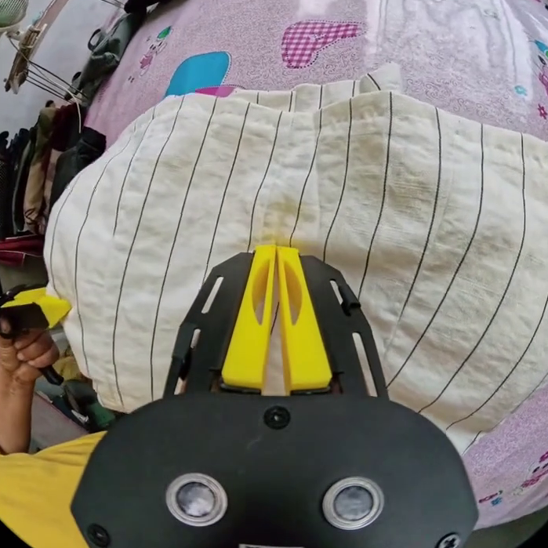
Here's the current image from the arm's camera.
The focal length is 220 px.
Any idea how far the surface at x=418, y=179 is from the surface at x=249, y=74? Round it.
9 in.

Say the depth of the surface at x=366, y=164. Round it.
5 in.

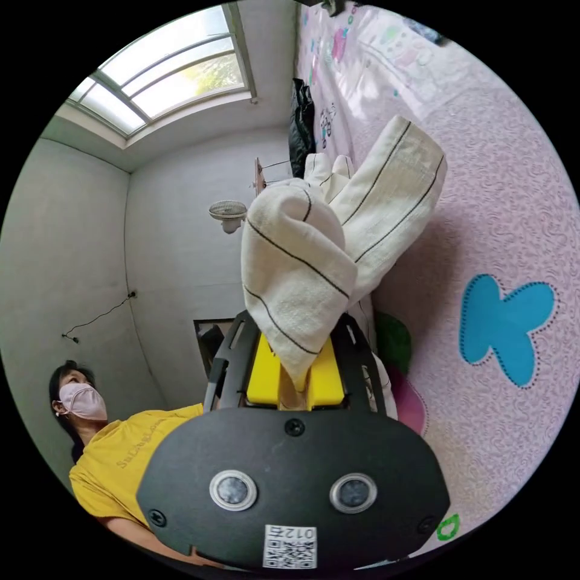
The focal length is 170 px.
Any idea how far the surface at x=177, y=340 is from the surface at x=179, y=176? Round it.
88 in.

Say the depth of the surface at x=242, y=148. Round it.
62 in.

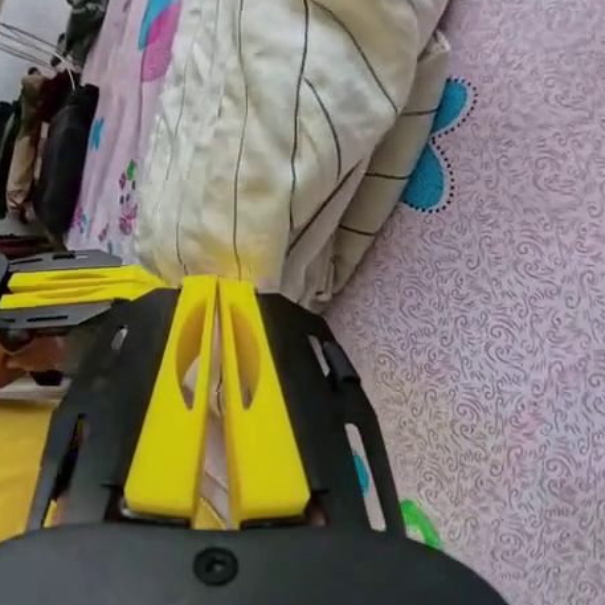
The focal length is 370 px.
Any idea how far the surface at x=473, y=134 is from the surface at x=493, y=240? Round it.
2 in.

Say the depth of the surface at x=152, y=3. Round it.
19 in.

